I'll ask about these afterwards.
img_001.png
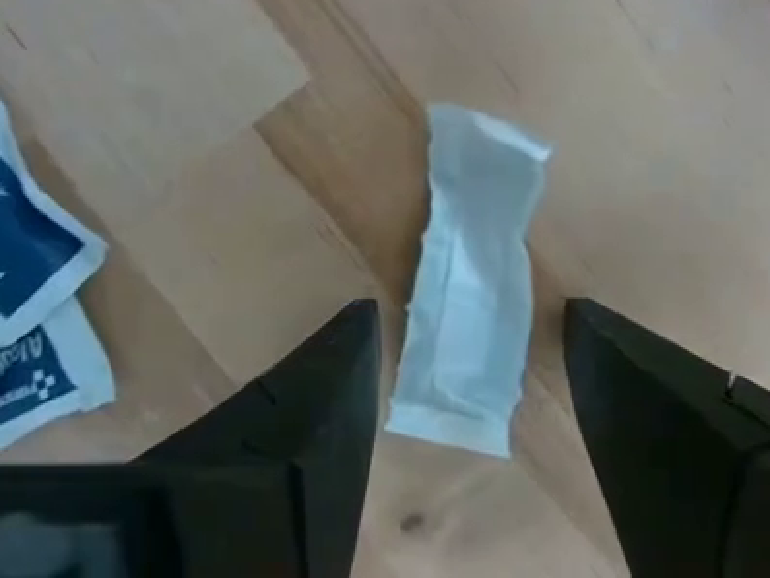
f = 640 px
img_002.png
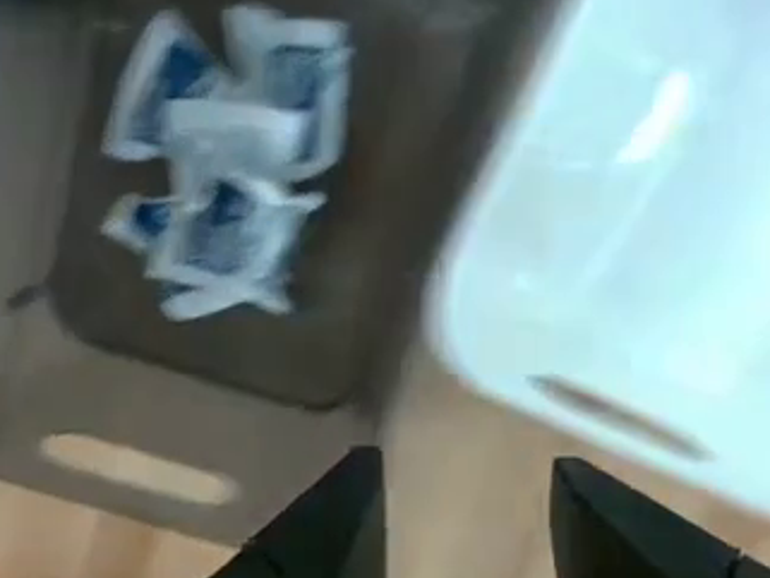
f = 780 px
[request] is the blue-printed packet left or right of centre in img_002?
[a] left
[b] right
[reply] [a] left
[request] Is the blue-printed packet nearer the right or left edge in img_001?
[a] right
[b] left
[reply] [b] left
